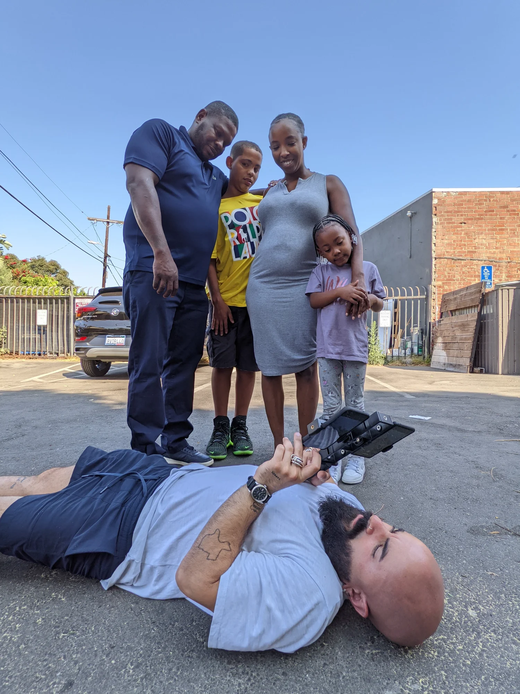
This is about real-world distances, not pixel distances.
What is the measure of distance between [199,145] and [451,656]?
267 centimetres

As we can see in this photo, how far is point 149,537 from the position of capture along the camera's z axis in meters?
1.40

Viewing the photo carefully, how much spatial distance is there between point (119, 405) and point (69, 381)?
327cm

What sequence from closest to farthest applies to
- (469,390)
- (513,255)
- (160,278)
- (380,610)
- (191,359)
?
(380,610)
(160,278)
(191,359)
(469,390)
(513,255)

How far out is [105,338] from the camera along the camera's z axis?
759 cm

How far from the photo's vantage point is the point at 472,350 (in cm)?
984

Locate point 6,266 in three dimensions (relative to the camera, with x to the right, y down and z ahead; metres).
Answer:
(-11.37, -3.61, 19.80)

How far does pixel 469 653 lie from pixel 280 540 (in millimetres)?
578

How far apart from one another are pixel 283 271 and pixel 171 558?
167cm

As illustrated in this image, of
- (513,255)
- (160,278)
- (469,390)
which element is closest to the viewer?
(160,278)

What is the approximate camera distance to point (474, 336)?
985cm

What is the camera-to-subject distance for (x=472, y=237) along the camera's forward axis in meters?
13.1

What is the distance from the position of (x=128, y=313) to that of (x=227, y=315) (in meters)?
0.68

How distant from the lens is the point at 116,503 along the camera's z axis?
4.86 ft

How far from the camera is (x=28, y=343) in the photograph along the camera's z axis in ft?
44.3

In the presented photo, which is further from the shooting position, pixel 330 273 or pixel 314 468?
pixel 330 273

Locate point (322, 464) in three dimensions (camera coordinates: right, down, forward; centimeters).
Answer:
(21, 39, 146)

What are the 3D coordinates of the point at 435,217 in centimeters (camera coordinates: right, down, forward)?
(521, -384, 1310)

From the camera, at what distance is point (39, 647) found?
1191 millimetres

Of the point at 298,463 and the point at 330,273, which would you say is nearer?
the point at 298,463

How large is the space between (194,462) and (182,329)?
0.78 m

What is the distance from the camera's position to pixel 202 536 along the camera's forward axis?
123 centimetres

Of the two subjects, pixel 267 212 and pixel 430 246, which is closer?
pixel 267 212
